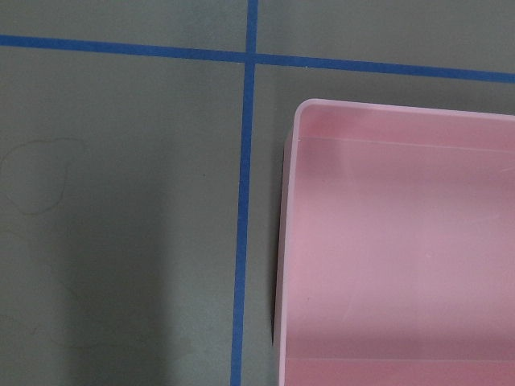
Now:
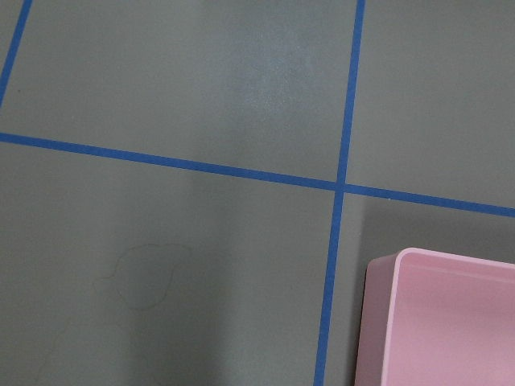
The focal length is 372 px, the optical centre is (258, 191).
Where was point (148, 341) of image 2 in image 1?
[50, 245]
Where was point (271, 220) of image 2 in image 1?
[174, 102]
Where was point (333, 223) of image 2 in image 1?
[245, 100]
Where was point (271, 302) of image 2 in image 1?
[183, 191]
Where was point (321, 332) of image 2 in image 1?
[240, 217]
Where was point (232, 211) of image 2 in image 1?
[127, 95]
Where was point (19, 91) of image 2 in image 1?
out of view
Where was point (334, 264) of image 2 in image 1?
[249, 144]
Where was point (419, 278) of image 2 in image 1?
[341, 151]
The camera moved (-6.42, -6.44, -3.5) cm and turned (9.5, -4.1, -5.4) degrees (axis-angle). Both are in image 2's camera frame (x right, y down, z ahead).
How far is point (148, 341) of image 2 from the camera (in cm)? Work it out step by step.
Same point in image 1: (50, 245)
Lens distortion: small
With the camera's turn undone = (50, 245) rotated by (-9.5, 4.1, 5.4) degrees = (70, 288)
Disparity in x = 70 - 148 = -78 px
Pixels from centre = 70 - 258 = -188 px
Depth = (focal length * move right - pixels from centre * move ahead) / disparity = (372 * (-6.42) - (-188) * (-3.5)) / (-78) = (-2388.24 - 658) / (-78) = -3046.24 / (-78) = 39.1 cm
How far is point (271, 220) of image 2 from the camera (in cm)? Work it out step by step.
Same point in image 1: (174, 102)
Lens distortion: small
With the camera's turn undone = (174, 102) rotated by (-9.5, 4.1, 5.4) degrees = (209, 160)
Disparity in x = 209 - 271 = -62 px
Pixels from centre = 209 - 258 = -49 px
Depth = (focal length * move right - pixels from centre * move ahead) / disparity = (372 * (-6.42) - (-49) * (-3.5)) / (-62) = (-2388.24 - 171.5) / (-62) = -2559.74 / (-62) = 41.3 cm
